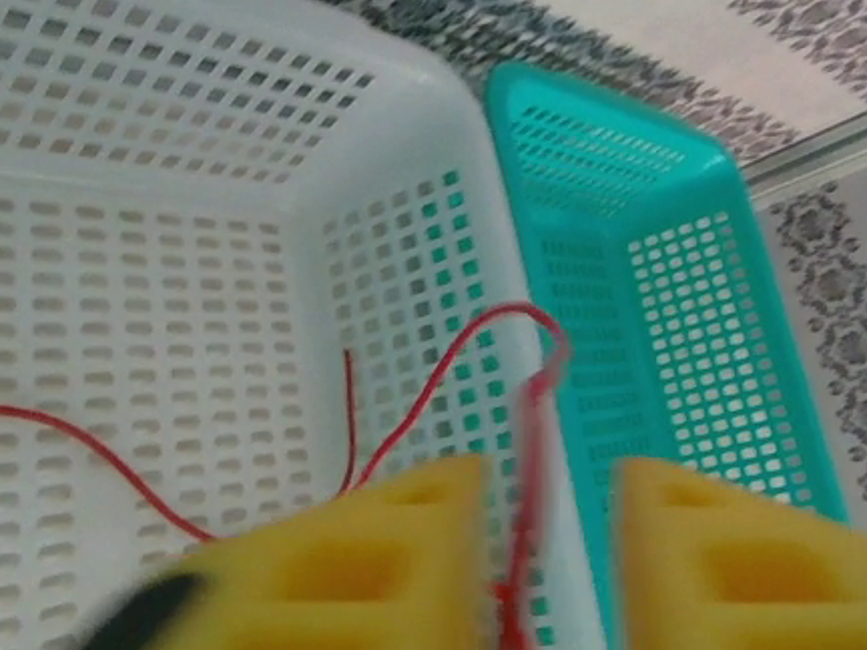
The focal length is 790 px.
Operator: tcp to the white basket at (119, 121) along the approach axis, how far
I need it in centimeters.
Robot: 21.1 cm
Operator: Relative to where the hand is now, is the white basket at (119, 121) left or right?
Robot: left
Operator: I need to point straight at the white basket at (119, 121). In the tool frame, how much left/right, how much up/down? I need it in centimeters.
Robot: left 16.5 cm and down 2.9 cm
